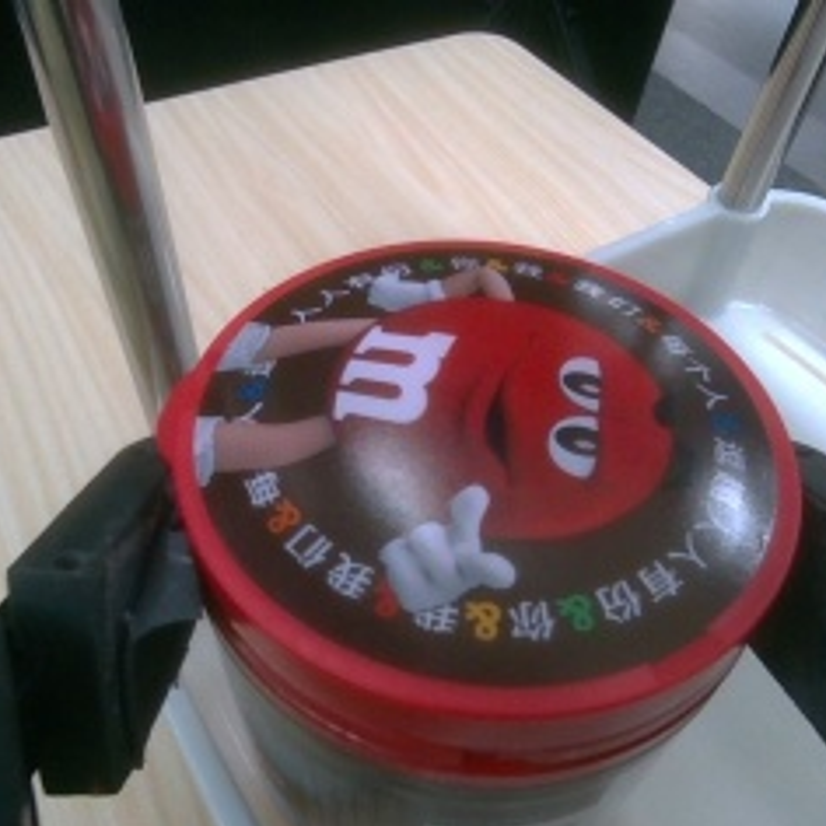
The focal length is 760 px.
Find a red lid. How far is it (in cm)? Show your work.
Pixel: (477, 446)
Edges: (209, 590), (775, 420)
Size in pixels = sqrt((775 - 209)^2 + (590 - 420)^2) = 591 px
True size: about 6.3 cm
Distance from the camera = focal length * true size / size in pixels = 760 * 6.3 / 591 = 8.1 cm
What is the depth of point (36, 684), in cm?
6.7
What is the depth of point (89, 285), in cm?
28.8
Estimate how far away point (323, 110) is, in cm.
37.0
